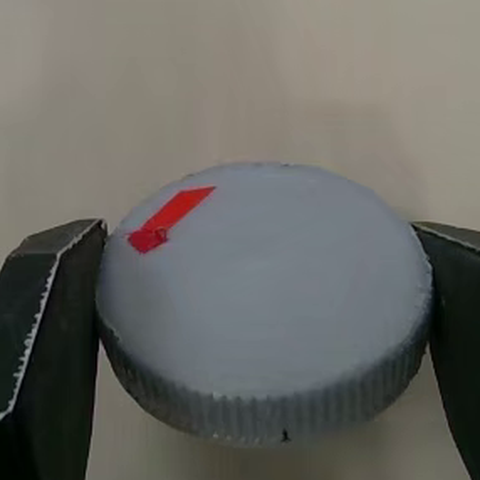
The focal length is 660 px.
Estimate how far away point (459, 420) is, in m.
0.081
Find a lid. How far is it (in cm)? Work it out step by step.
Pixel: (262, 299)
Opposite edges: (98, 304), (430, 304)
Apparent size = 430 - 98 = 332 px
Real size ≈ 4.3 cm
Depth = focal length · real size / apparent size = 660 · 4.3 / 332 = 8.5 cm
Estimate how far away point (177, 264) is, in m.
0.090
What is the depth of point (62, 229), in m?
0.090
